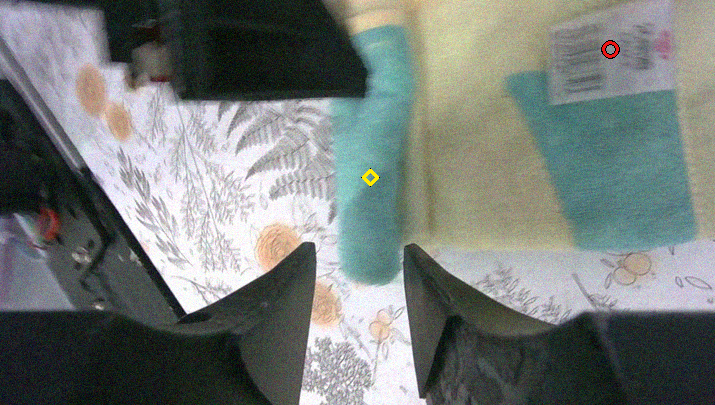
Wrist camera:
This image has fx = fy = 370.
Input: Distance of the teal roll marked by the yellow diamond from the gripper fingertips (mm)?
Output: 39 mm.
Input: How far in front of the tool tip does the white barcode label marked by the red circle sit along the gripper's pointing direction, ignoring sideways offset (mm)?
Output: 52 mm.
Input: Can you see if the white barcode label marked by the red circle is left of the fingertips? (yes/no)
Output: No.
